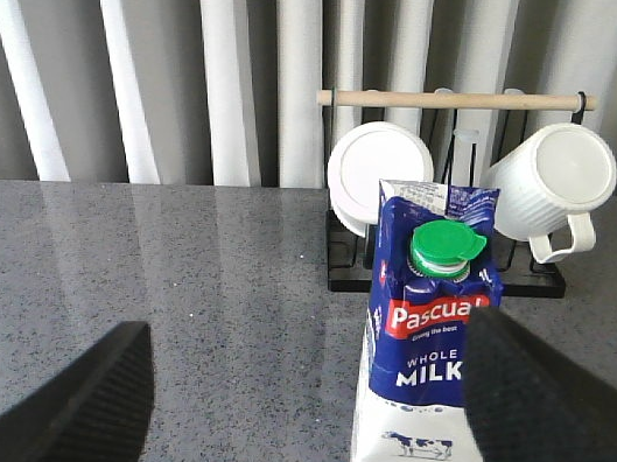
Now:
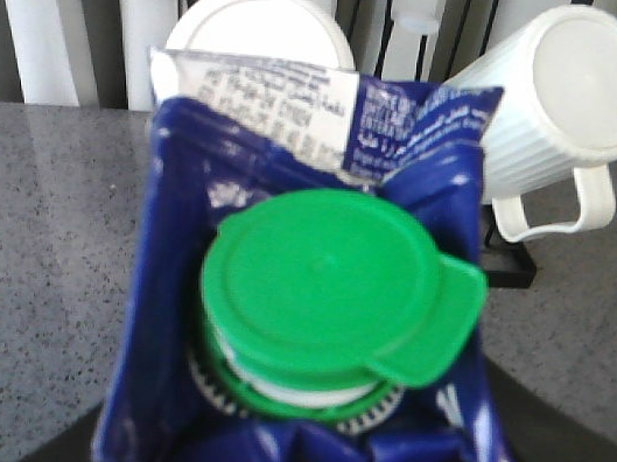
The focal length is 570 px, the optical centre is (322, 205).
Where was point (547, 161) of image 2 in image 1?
[550, 211]
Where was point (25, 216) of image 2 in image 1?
[232, 254]
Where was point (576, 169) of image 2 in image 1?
[569, 216]
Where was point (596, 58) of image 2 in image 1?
[576, 151]
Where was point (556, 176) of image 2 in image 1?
[560, 220]
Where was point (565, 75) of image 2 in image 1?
[557, 161]
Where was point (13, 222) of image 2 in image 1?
[226, 257]
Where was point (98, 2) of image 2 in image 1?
[265, 119]
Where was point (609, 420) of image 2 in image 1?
[608, 375]
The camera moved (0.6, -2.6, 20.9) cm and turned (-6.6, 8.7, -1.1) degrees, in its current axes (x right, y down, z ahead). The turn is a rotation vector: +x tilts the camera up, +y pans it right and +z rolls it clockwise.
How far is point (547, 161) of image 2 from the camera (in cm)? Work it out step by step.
In image 1: (550, 211)
Lens distortion: small
Without the rotation = (550, 211) rotated by (6.6, -8.7, 1.1) degrees = (456, 150)
Shift in x = 456 − 547 = -91 px
Pixels from centre = 456 − 322 = 134 px
Depth = (focal length × move right − pixels from centre × move ahead) / shift = (570 × 0.6 − 134 × 20.9) / (-91) = (342 − 2800.6) / (-91) = -2458.6 / (-91) = 27.0 cm
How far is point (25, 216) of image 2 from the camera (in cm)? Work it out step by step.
In image 1: (232, 254)
Lens distortion: small
Without the rotation = (232, 254) rotated by (6.6, -8.7, 1.1) degrees = (140, 186)
Shift in x = 140 − 25 = 115 px
Pixels from centre = 140 − 322 = -182 px
Depth = (focal length × move right − pixels from centre × move ahead) / shift = (570 × 0.6 − (-182) × 20.9) / 115 = (342 − (-3803.8)) / 115 = 4145.8 / 115 = 36.1 cm
